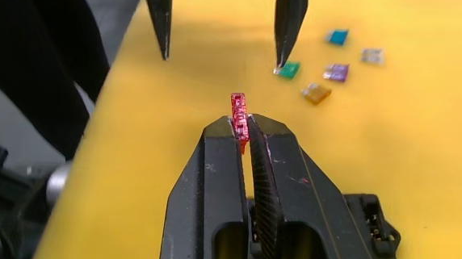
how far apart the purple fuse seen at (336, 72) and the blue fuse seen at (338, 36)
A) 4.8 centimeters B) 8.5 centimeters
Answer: A
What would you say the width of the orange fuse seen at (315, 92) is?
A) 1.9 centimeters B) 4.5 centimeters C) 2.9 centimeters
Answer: A
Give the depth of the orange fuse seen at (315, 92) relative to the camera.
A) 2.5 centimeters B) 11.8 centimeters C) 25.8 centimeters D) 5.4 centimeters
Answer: C
